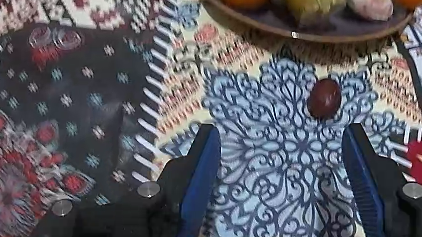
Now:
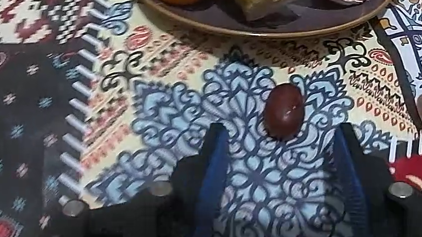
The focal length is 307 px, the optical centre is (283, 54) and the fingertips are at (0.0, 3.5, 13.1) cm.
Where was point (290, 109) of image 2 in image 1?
[330, 95]
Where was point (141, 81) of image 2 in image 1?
[209, 67]
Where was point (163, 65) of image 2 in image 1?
[228, 57]
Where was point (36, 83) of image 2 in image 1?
[111, 62]
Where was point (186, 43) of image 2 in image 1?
[246, 40]
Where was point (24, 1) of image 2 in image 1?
out of view
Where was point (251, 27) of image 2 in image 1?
[301, 32]
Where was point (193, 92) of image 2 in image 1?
[253, 79]
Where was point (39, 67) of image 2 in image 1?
[115, 49]
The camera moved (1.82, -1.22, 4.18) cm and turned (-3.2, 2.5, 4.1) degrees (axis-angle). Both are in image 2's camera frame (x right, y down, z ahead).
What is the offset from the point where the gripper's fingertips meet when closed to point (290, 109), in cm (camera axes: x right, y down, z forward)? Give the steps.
In image 1: (330, 95)
Lens distortion: small
With the camera's turn undone = (330, 95) rotated by (3.2, -2.5, -4.1) degrees = (318, 75)
Disparity in y = 75 - 109 = -34 px
Pixels from centre = 75 - 54 = 21 px
Depth = (focal length * move down - pixels from centre * move ahead) / disparity = (307 * (-1.22) - 21 * 4.18) / (-34) = (-374.54 - 87.78) / (-34) = -462.32 / (-34) = 13.6 cm
Right of the camera = (x - centre x) * depth / focal length = (290 - 283) * 13.6 / 307 = 0.3 cm
Down from the camera = (y - centre y) * depth / focal length = (109 - 54) * 13.6 / 307 = 2.4 cm
From the fingertips = (right, down, depth) - fingertips = (0.3, 2.4, 13.6) - (0.0, 3.5, 13.1) = (0.3, -1.1, 0.5) cm
Between the fingers? maybe
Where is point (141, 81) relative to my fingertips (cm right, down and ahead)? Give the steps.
In image 1: (209, 67)
Lens distortion: too large to triangulate
Estimated depth: about 14.0 cm
Right of the camera: about -7.0 cm
Down from the camera: about 1.4 cm
From the fingertips = (right, down, depth) - fingertips = (-7.0, 1.4, 14.0) - (0.0, 3.5, 13.1) = (-7.0, -2.1, 0.9) cm
Between the fingers? no
